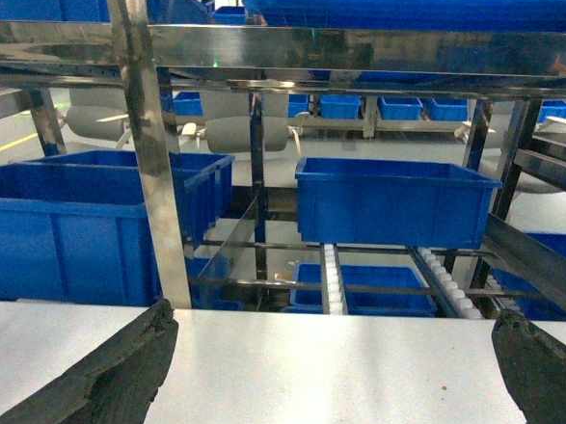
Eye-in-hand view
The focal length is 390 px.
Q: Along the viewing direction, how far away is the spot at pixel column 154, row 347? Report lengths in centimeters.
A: 8.6 centimeters
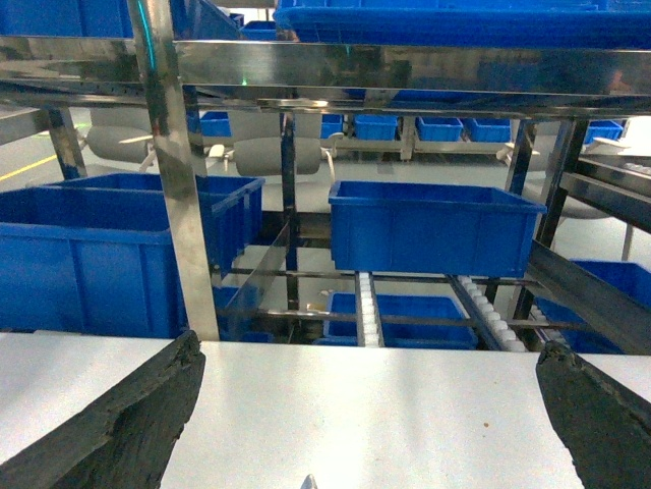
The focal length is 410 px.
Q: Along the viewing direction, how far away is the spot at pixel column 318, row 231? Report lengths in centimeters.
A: 124.0 centimeters
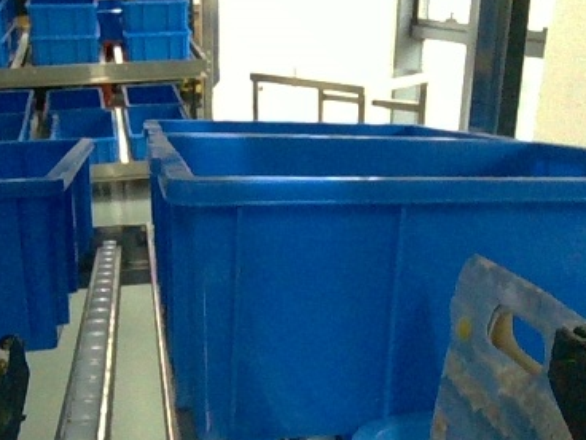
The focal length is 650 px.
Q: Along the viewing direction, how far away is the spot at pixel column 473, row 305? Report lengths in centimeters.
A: 31.8 centimeters
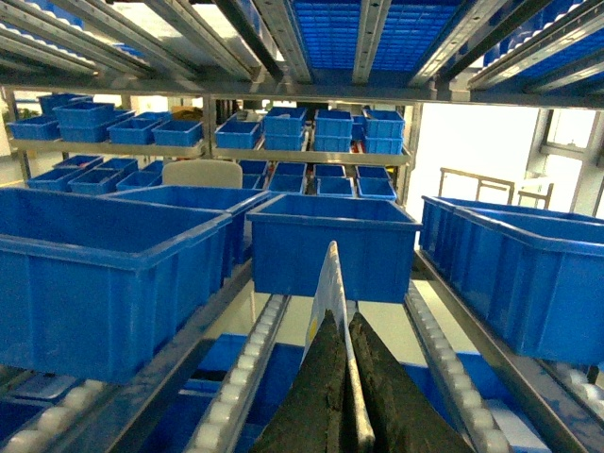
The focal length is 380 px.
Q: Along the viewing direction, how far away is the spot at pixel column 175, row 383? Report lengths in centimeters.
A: 47.3 centimeters
